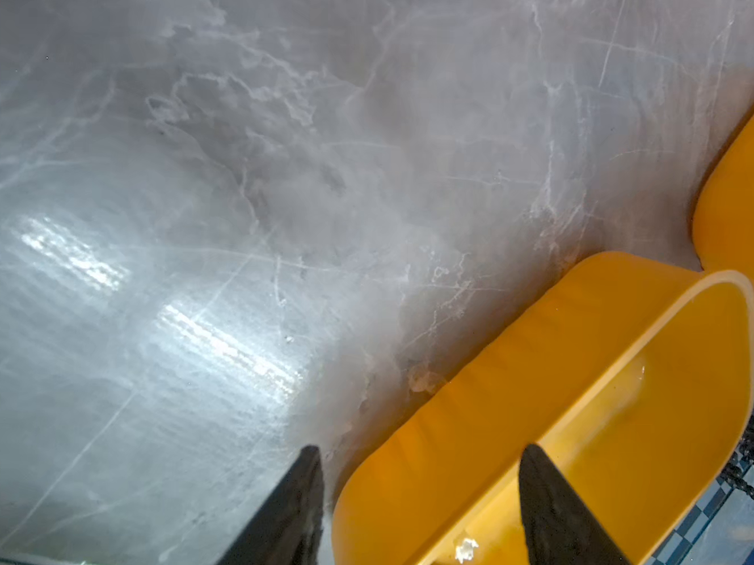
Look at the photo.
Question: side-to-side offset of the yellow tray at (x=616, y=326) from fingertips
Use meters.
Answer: Right by 0.084 m.

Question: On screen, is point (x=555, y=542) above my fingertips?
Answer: No.

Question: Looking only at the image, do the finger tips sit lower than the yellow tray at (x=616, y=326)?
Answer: Yes.

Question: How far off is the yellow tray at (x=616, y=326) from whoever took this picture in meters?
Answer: ~0.164 m.

